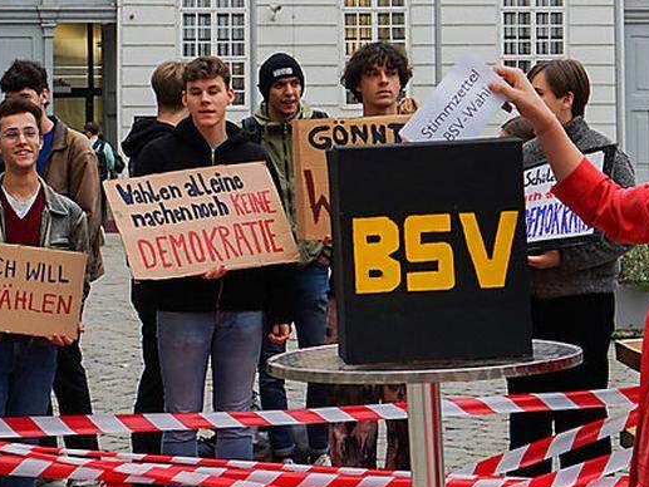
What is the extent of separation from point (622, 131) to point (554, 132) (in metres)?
26.5

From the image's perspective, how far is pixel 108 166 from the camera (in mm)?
29937

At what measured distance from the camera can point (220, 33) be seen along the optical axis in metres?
36.1

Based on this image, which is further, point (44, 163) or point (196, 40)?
point (196, 40)

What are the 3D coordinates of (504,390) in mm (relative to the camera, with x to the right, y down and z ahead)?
(1229, 1010, 12367)

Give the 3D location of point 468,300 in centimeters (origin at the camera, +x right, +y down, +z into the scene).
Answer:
(32, 13, 404)

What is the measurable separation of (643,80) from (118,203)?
30922 mm

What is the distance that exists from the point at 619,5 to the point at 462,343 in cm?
2816

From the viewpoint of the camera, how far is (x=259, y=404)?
10247mm

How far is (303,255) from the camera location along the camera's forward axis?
8828 millimetres

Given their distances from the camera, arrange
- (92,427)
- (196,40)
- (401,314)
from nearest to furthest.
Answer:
(401,314) < (92,427) < (196,40)

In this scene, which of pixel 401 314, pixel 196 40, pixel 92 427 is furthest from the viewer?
pixel 196 40

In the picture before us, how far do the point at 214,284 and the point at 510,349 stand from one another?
3812mm

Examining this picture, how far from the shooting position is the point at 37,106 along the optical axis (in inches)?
337

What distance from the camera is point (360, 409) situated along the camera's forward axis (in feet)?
24.0

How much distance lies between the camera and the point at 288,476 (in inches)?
296

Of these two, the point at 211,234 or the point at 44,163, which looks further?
the point at 44,163

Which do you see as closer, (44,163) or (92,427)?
(92,427)

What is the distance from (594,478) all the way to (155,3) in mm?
29117

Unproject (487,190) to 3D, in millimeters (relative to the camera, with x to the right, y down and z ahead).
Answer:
(368, -120, 4080)

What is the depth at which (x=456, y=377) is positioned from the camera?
3.90 metres

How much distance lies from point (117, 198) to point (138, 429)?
109cm

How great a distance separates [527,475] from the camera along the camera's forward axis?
8.39m
